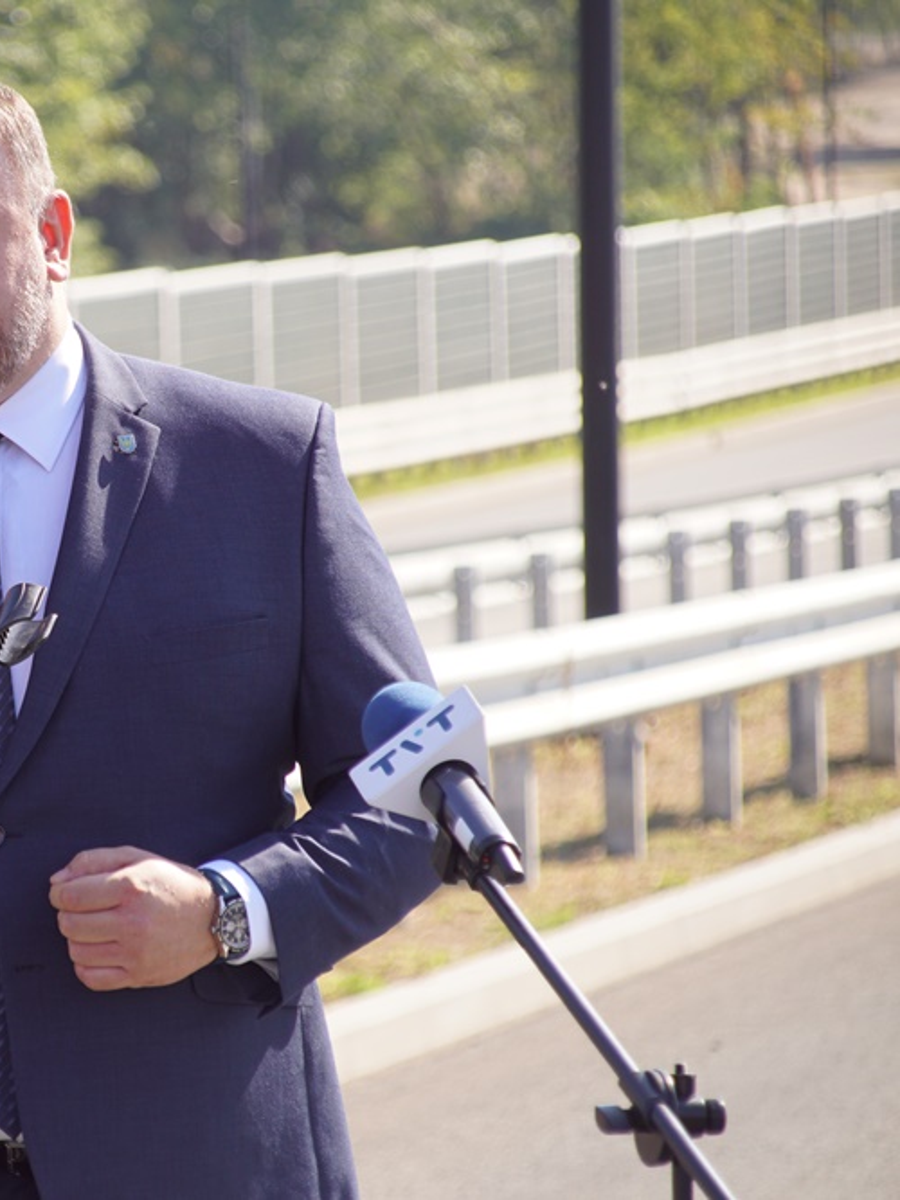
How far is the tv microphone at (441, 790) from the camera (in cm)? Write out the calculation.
Opposite edges: (400, 682), (455, 884)
Physical span across the view ≈ 15.9 cm
Span in pixels = √((455 − 400)² + (884 − 682)²) = 209 px
Focal length ≈ 10080 px
Distance from the camera = focal length × physical span ÷ span in pixels = 10080 × 15.9 ÷ 209 = 766.9 cm
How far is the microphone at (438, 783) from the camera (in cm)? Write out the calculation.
Opposite edges: (400, 682), (455, 884)
Physical span across the view ≈ 15.9 cm
Span in pixels = √((455 − 400)² + (884 − 682)²) = 209 px
Distance from the camera = focal length × physical span ÷ span in pixels = 10080 × 15.9 ÷ 209 = 766.9 cm
